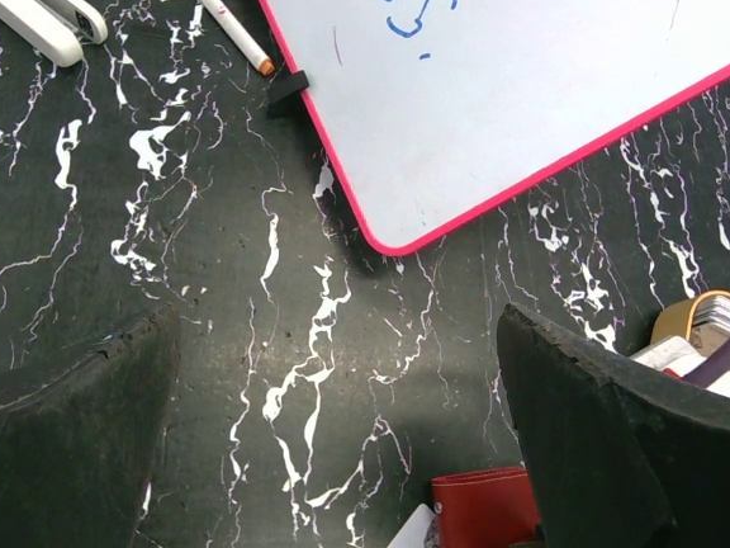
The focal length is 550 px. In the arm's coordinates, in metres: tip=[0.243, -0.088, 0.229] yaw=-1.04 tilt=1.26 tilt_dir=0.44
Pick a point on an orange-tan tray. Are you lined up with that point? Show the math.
Orange-tan tray: at (688, 308)
Spot straight below the gripper: (252, 399)
Error right in the image ≈ 0.311 m
Error up in the image ≈ 0.068 m
Image right, in the arm's axes = (cos(yaw), sin(yaw)) = (cos(-1.04), sin(-1.04)) = (0.506, -0.862)
Image up, in the arm's axes = (-sin(yaw), cos(yaw)) = (0.862, 0.506)
Move = error right × image right + error up × image up = 0.311 × (0.506, -0.862) + 0.068 × (0.862, 0.506) = (0.216, -0.234) m
Goal = tip + move = (0.243, -0.088) + (0.216, -0.234) = (0.459, -0.322) m
Distance to move = √(0.216² + (-0.234)²) = 0.318 m
Lined up (within 0.02 m)? 0.318 ≥ 0.02, so no
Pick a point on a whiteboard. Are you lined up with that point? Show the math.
Whiteboard: at (579, 53)
Spot straight below the gripper: (252, 399)
Error right in the image ≈ 0.151 m
Error up in the image ≈ 0.170 m
Image right, in the arm's axes = (cos(yaw), sin(yaw)) = (cos(-1.04), sin(-1.04)) = (0.506, -0.862)
Image up, in the arm's axes = (-sin(yaw), cos(yaw)) = (0.862, 0.506)
Move = error right × image right + error up × image up = 0.151 × (0.506, -0.862) + 0.170 × (0.862, 0.506) = (0.223, -0.044) m
Goal = tip + move = (0.243, -0.088) + (0.223, -0.044) = (0.466, -0.132) m
Distance to move = √(0.223² + (-0.044)²) = 0.227 m
Lined up (within 0.02 m)? 0.227 ≥ 0.02, so no
